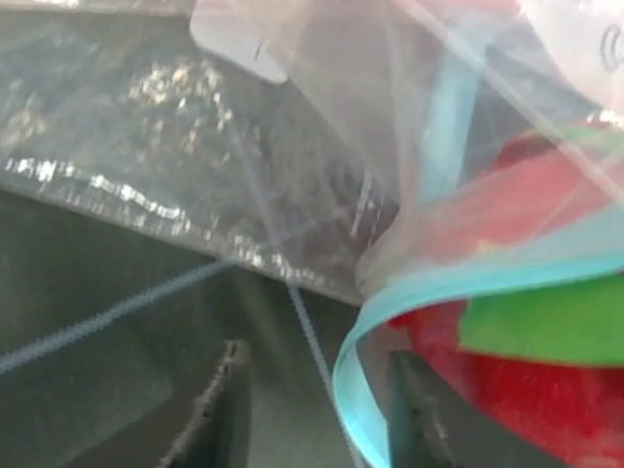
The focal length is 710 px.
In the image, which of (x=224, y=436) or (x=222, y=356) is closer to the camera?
(x=224, y=436)

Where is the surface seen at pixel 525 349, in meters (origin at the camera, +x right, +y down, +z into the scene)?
(0.038, 0.021, 0.125)

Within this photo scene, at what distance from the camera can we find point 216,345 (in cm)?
20.7

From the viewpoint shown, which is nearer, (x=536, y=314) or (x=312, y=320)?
(x=536, y=314)

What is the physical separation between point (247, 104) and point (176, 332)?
0.071 meters

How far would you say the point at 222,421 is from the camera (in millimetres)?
101

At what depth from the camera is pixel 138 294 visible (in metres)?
0.197

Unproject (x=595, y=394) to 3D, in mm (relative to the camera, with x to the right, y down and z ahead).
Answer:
(48, 27, 118)

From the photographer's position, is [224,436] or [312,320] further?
[312,320]

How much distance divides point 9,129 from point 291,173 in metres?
0.080

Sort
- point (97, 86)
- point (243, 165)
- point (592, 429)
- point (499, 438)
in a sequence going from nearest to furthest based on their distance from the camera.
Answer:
point (499, 438) → point (592, 429) → point (97, 86) → point (243, 165)

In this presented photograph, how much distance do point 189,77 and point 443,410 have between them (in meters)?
0.138

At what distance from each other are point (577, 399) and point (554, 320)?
0.56 inches

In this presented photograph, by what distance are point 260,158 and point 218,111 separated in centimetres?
1.8

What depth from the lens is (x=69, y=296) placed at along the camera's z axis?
18.8 centimetres

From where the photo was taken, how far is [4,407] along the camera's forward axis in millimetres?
177

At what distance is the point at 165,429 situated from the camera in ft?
0.317

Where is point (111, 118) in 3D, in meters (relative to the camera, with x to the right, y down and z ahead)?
(-0.054, -0.031, 0.196)

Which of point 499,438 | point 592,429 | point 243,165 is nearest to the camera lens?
point 499,438

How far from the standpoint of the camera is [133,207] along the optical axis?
19.7 centimetres

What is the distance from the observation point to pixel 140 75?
0.200 meters

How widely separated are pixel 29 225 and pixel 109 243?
21mm

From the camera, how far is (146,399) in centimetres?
19.5
